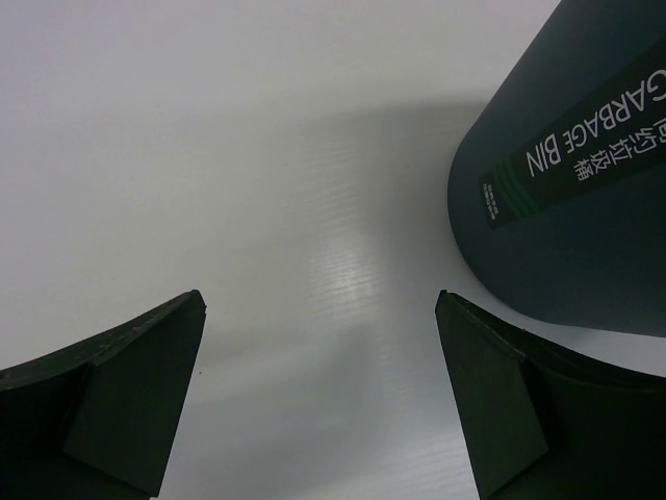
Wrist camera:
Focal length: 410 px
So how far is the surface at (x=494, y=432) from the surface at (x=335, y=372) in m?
around 0.153m
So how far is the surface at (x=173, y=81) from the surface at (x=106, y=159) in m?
around 0.066m
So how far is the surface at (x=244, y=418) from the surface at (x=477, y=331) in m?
around 0.172m
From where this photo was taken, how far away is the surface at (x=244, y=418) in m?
around 0.233m
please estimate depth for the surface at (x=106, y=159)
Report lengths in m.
around 0.252m
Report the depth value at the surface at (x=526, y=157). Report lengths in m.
around 0.162m
